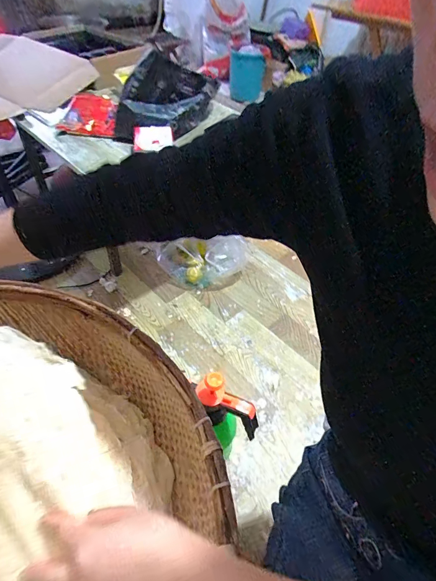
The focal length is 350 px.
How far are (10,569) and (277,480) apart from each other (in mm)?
593

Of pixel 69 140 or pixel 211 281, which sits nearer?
pixel 69 140

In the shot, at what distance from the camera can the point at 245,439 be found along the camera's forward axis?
845 millimetres

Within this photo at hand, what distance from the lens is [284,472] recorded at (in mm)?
806

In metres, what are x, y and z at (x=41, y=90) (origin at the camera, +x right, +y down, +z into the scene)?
(-0.452, -0.512, 0.899)

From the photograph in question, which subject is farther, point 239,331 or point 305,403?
point 239,331

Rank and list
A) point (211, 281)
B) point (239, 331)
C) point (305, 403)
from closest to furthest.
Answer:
1. point (305, 403)
2. point (239, 331)
3. point (211, 281)

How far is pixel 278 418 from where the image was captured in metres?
0.90

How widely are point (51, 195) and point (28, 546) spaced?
4.680 feet

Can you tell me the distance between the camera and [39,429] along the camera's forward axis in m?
0.39

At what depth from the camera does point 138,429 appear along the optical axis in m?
0.56

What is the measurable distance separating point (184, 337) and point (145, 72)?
0.69 meters

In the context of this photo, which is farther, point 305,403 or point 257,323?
point 257,323

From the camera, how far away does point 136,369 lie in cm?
60.3

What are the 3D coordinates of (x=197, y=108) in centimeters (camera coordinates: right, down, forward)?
(-5.4, -48.3, 93.0)

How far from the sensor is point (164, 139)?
0.88 meters

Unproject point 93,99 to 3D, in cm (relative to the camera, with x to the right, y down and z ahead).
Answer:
(-33.1, -50.9, 93.1)

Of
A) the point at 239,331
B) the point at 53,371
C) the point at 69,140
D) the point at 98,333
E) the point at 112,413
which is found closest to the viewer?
the point at 53,371

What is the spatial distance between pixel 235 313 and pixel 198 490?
2.261 ft

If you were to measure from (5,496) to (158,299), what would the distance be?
0.81 meters

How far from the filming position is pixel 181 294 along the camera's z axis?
1.17 metres

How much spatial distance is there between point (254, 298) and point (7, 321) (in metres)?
0.76

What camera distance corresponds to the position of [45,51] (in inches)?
37.66
